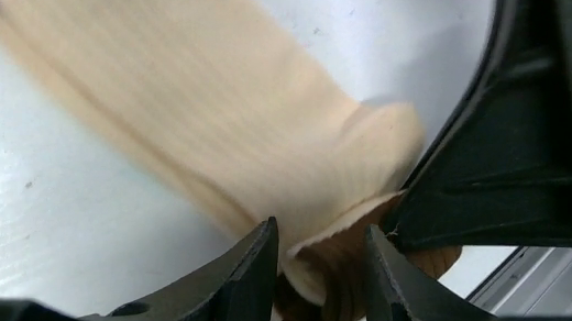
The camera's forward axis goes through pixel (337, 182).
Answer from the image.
Describe the brown cuff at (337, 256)'s position with the gripper's fingertips as the reference point: three values x, y, z in meters, camera axes x right, y up, z backward.
Answer: [0.006, -0.010, -0.013]
